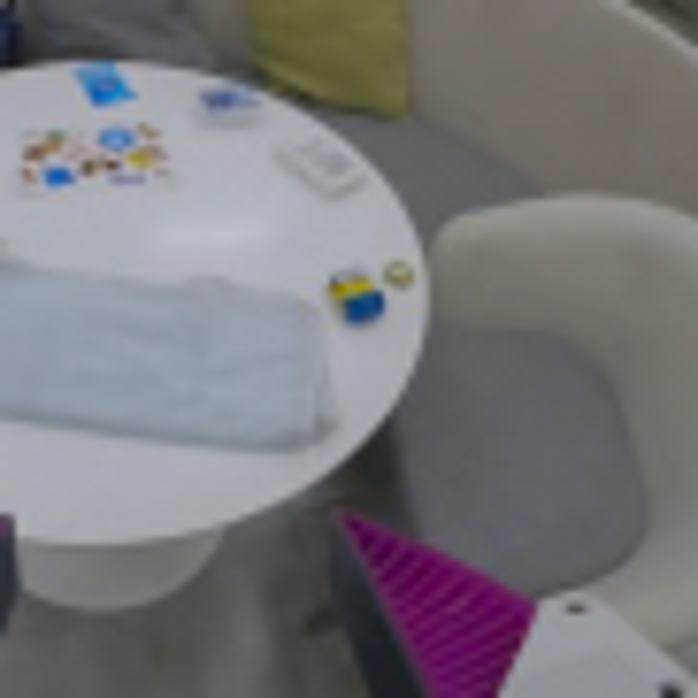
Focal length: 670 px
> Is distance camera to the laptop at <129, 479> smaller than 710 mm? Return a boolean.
I don't see any laptop in this image.
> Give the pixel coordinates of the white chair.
<640, 356>
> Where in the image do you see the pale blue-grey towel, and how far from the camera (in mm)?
<134, 356>, 625 mm
